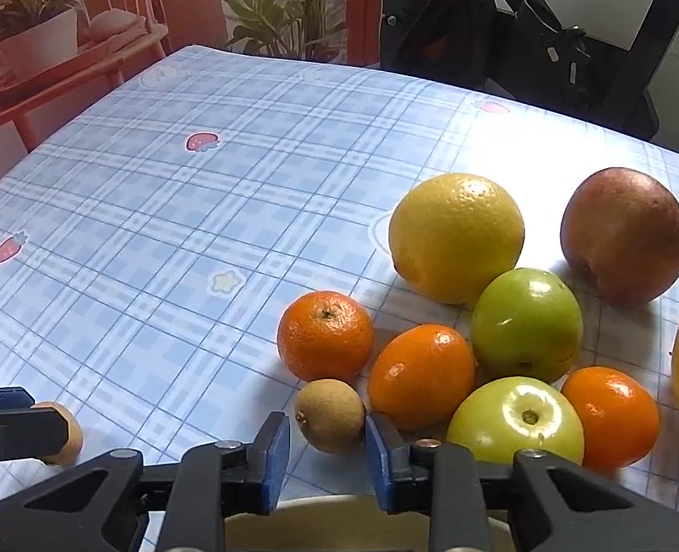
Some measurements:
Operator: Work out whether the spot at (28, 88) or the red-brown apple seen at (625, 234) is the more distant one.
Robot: spot at (28, 88)
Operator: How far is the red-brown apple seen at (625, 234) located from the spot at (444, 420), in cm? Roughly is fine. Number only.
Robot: 12
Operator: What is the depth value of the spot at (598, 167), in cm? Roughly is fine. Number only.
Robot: 32
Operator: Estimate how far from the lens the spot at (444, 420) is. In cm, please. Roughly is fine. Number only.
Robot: 17
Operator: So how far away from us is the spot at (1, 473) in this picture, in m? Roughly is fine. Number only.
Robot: 0.18
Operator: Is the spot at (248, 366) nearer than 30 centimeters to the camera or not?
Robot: yes
